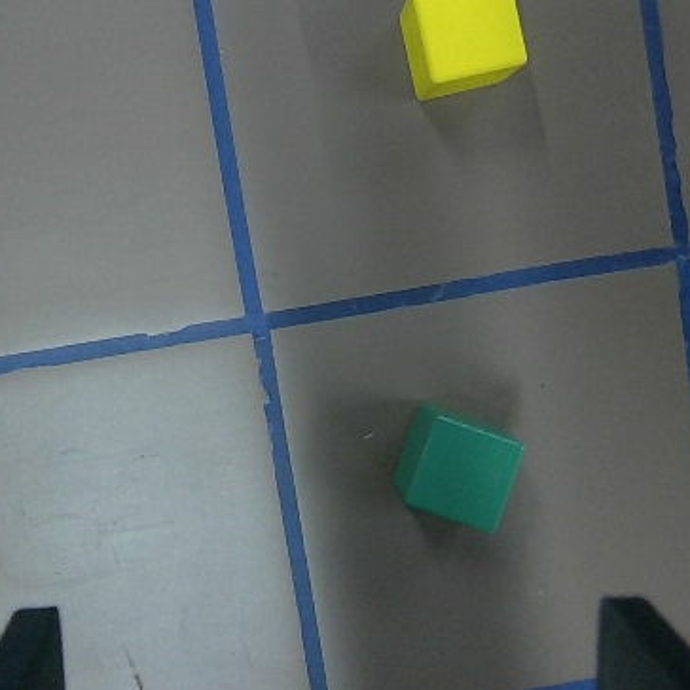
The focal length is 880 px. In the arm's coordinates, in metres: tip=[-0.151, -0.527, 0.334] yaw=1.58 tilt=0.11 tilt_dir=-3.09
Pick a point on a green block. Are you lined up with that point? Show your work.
Green block: at (459, 469)
Where the gripper would land: (286, 407)
Error right in the image ≈ 0.087 m
Error up in the image ≈ -0.028 m
Image right, in the arm's axes = (cos(yaw), sin(yaw)) = (cos(1.58), sin(1.58)) = (-0.009, 1.000)
Image up, in the arm's axes = (-sin(yaw), cos(yaw)) = (-1.000, -0.009)
Move = error right · image right + error up · image up = 0.087 · (-0.009, 1.000) + (-0.028) · (-1.000, -0.009) = (0.027, 0.087) m
Goal = tip + move = (-0.151, -0.527) + (0.027, 0.087) = (-0.124, -0.440) m
Length of the move = √(0.027² + 0.087²) = 0.091 m
Lined up (within 0.02 m)? 0.091 ≥ 0.02, so no
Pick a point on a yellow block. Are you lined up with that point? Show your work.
Yellow block: at (463, 33)
Where the gripper would land: (286, 407)
Error right in the image ≈ 0.092 m
Error up in the image ≈ 0.192 m
Image right, in the arm's axes = (cos(yaw), sin(yaw)) = (cos(1.58), sin(1.58)) = (-0.009, 1.000)
Image up, in the arm's axes = (-sin(yaw), cos(yaw)) = (-1.000, -0.009)
Move = error right · image right + error up · image up = 0.092 · (-0.009, 1.000) + 0.192 · (-1.000, -0.009) = (-0.193, 0.090) m
Goal = tip + move = (-0.151, -0.527) + (-0.193, 0.090) = (-0.344, -0.437) m
Length of the move = √((-0.193)² + 0.090²) = 0.213 m
Lined up (within 0.02 m)? 0.213 ≥ 0.02, so no
